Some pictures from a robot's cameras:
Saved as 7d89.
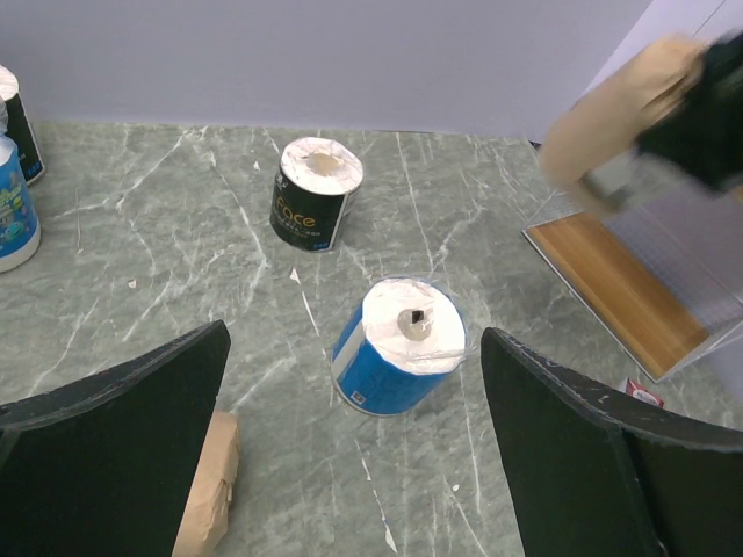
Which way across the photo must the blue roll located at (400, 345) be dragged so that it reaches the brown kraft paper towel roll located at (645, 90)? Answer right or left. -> right
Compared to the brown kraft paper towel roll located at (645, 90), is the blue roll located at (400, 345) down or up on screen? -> down
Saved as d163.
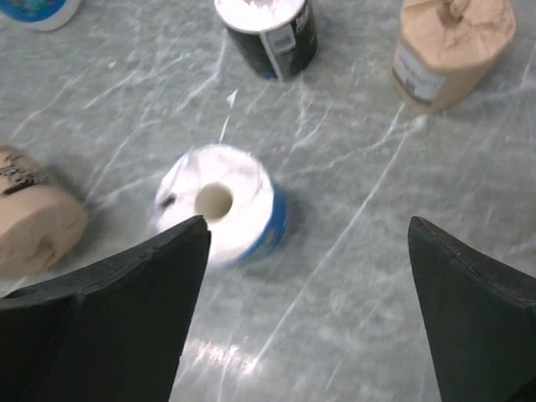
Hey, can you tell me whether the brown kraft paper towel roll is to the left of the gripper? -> No
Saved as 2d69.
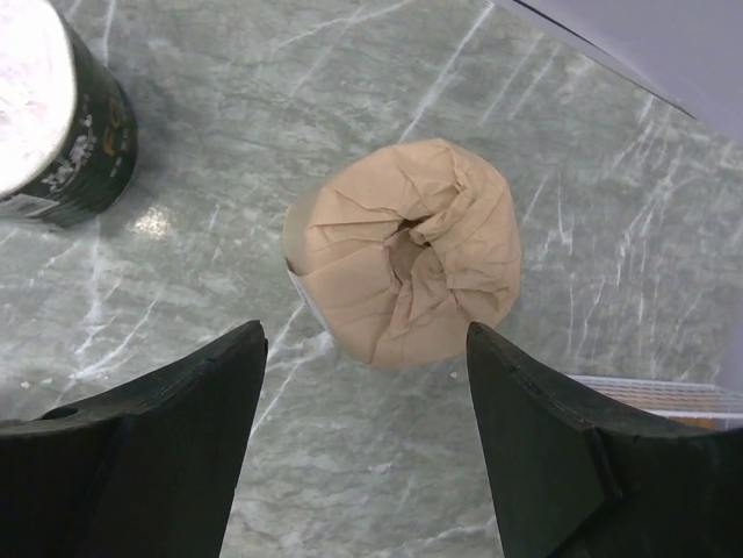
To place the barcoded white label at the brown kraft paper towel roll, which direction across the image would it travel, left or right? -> right
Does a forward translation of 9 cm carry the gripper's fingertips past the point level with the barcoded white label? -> Yes
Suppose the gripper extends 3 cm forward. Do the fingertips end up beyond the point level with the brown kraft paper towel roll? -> No
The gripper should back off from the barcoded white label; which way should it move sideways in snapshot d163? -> left
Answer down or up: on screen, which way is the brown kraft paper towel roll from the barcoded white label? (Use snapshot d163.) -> up
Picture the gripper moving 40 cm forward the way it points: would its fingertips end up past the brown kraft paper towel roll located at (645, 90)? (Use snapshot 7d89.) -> Yes
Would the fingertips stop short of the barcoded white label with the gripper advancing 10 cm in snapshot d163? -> Yes
